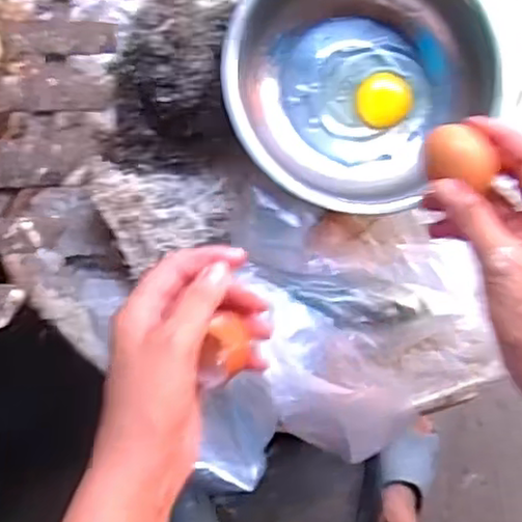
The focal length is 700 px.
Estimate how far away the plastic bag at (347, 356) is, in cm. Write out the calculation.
Edge pixels: (253, 183), (253, 490)
Actual span: about 22.3 cm
Span in the image = 490 - 183 = 307 px
Distance = focal length * actual span / span in the image = 700 * 22.3 / 307 = 50.8 cm
